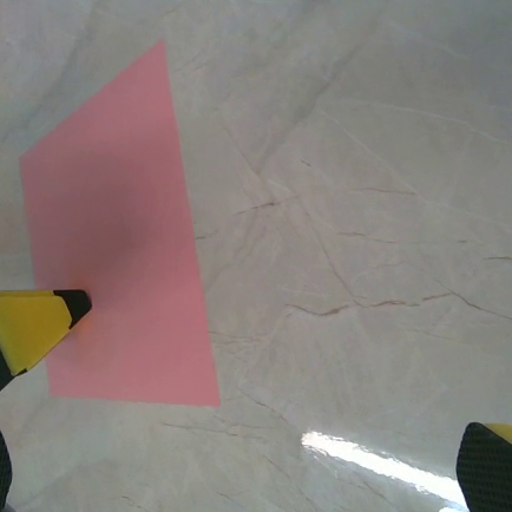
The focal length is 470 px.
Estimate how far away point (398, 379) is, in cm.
16.9
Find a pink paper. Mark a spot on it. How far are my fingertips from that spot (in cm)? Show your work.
Where the fingertips would meet: pixel (233, 448), depth ≈ 9.3 cm
Pink paper: pixel (106, 202), depth ≈ 29.5 cm
Forward = object depth - fingertip depth = 29.5 - 9.3 = 20.2 cm
Right of the fingertips ≈ -7.7 cm
Down from the fingertips ≈ -8.1 cm
Distance = √(forward² + right² + down²) = √(20.2² + (-7.7)² + (-8.1)²) = 23.1 cm
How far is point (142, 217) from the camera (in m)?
0.270
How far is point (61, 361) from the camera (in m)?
0.352
